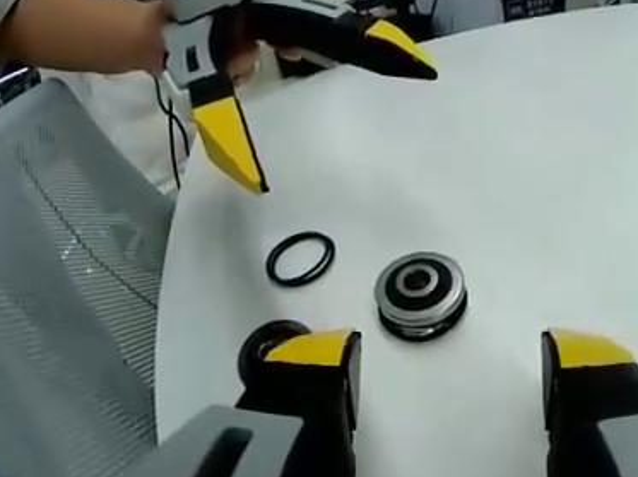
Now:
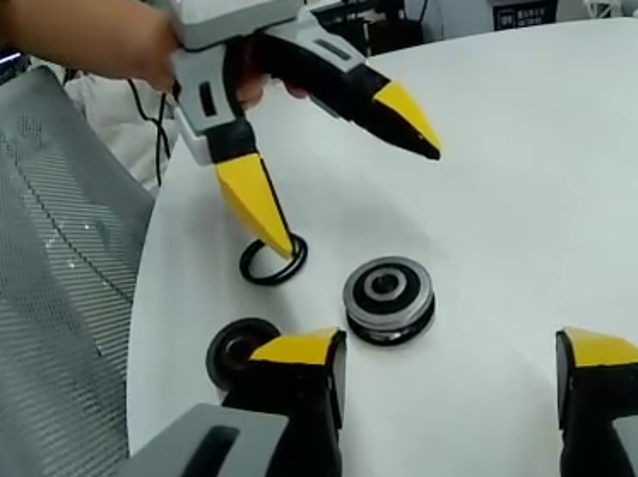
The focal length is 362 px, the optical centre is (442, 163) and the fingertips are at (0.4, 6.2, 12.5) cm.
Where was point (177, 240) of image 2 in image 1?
[201, 240]
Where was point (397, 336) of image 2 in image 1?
[430, 332]
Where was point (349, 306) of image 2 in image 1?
[381, 303]
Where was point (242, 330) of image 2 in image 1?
[273, 333]
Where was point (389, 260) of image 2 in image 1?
[419, 256]
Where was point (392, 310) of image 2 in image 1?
[425, 306]
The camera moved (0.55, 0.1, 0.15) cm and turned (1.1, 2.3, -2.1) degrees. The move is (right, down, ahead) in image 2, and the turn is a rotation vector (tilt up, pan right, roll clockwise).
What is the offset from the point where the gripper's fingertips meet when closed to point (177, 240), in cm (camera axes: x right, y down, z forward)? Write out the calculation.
In image 1: (201, 240)
Lens distortion: too large to triangulate
Depth ~ 22.1 cm
Right of the camera ~ -20.6 cm
Down from the camera ~ 6.0 cm
Offset = (right, down, depth) - fingertips = (-20.6, 6.0, 22.1) - (0.4, 6.2, 12.5) = (-21.0, -0.2, 9.6) cm
Between the fingers? no
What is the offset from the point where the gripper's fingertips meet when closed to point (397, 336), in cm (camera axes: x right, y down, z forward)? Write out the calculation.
In image 1: (430, 332)
Lens distortion: too large to triangulate
Depth ~ 14.6 cm
Right of the camera ~ -2.0 cm
Down from the camera ~ 7.7 cm
Offset = (right, down, depth) - fingertips = (-2.0, 7.7, 14.6) - (0.4, 6.2, 12.5) = (-2.4, 1.5, 2.1) cm
Between the fingers? no
